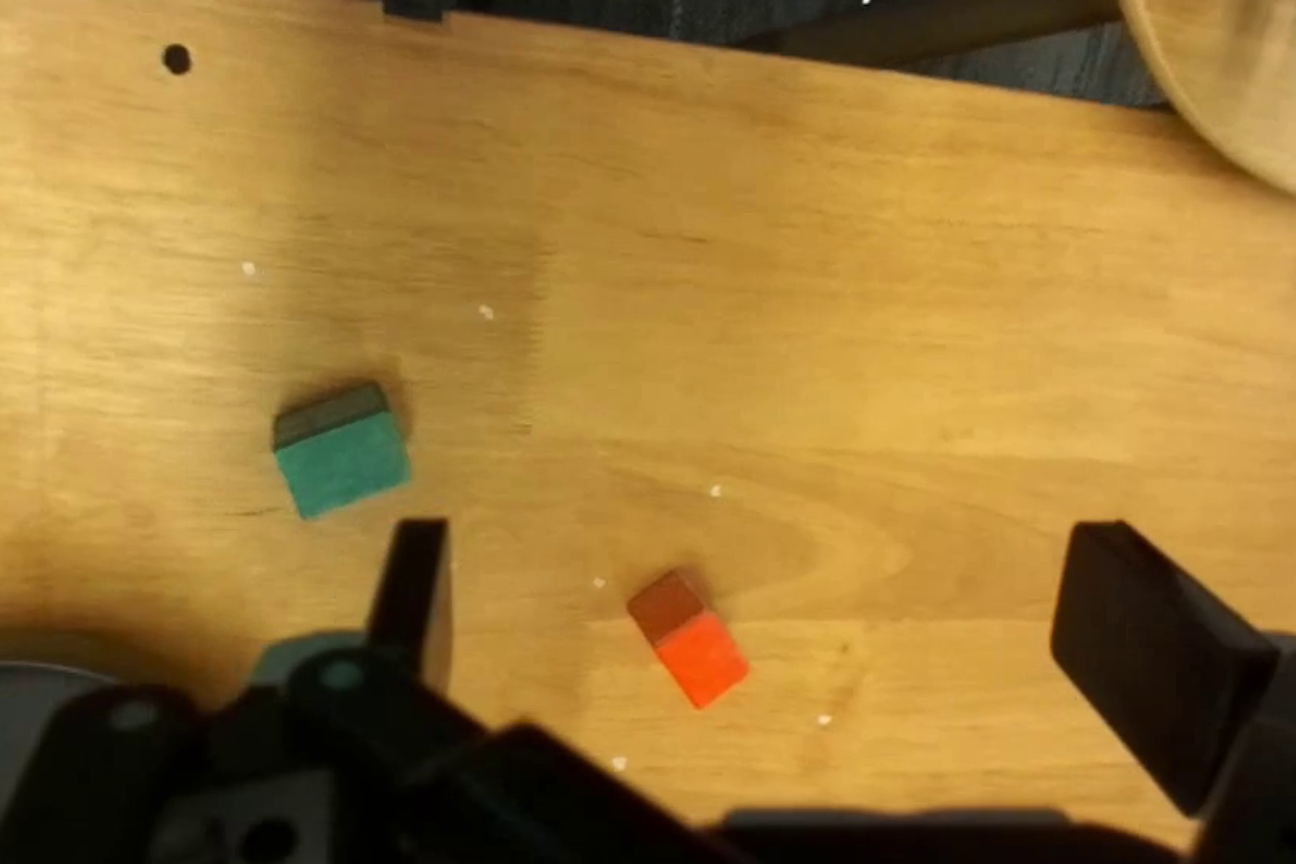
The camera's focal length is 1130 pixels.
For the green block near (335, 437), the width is 40 mm.
